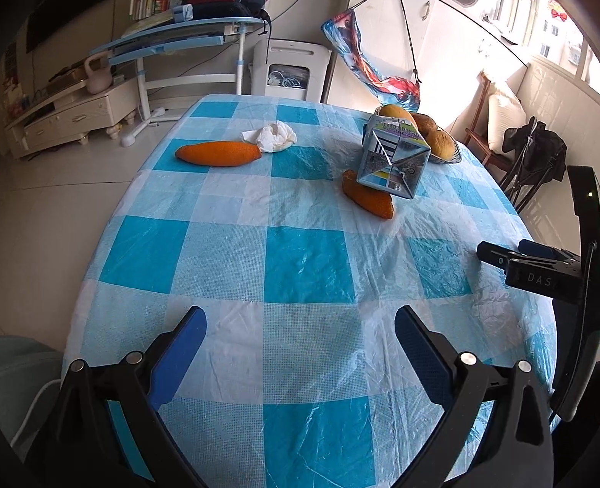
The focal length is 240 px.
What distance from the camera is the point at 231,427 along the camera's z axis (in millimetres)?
82

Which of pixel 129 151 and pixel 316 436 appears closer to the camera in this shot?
pixel 316 436

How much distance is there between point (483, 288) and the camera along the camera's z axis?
156mm

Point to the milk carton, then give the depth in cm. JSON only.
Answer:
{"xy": [394, 166], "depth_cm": 14.6}

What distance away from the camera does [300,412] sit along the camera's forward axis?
9.3 centimetres

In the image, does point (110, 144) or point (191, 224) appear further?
point (110, 144)

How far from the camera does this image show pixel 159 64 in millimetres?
903

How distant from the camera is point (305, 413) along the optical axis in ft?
0.303

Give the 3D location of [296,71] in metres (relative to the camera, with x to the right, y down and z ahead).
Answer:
(-0.016, -0.830, 0.914)

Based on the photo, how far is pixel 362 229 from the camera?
0.568 feet

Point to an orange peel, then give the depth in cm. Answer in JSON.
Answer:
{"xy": [367, 195], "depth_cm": 17.9}

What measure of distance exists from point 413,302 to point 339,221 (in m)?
0.080

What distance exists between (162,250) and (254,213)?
69mm

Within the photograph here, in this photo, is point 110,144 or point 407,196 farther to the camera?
point 110,144

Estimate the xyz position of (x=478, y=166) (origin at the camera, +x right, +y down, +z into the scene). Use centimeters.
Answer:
(31.5, -13.6, 30.9)

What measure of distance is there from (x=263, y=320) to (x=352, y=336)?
0.050m

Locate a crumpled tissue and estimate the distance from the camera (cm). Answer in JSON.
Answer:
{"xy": [272, 136], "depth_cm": 20.7}

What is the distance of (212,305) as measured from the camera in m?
0.120

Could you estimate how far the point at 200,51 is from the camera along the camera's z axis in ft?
2.940

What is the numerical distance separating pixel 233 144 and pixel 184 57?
4.491 feet
